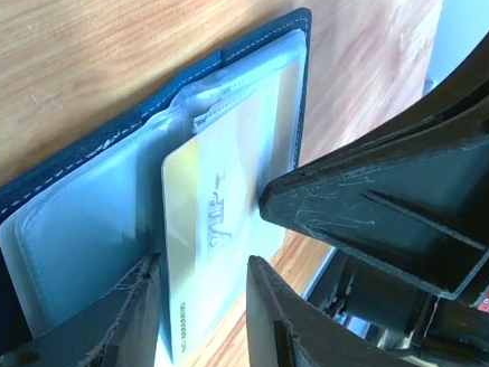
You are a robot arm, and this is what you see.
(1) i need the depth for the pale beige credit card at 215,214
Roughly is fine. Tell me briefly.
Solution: Close to 160 mm.
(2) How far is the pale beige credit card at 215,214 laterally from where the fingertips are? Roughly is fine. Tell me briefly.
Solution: From here, 4 mm to the right.
